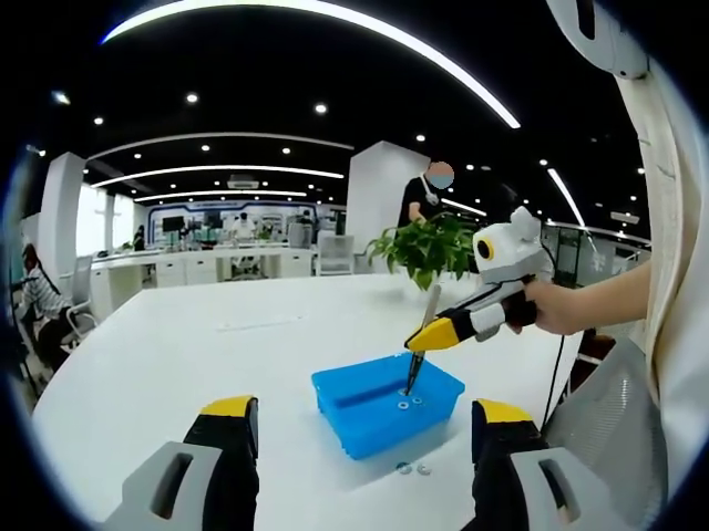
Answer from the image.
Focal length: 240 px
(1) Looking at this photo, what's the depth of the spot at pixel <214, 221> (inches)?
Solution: 170.6
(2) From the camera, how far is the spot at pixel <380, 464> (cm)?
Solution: 19.9
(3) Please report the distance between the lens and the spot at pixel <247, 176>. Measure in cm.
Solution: 446.4
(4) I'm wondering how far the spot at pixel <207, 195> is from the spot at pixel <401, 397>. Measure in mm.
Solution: 6105
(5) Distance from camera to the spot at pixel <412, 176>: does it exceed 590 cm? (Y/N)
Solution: N
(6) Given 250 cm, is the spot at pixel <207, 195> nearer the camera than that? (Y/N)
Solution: N
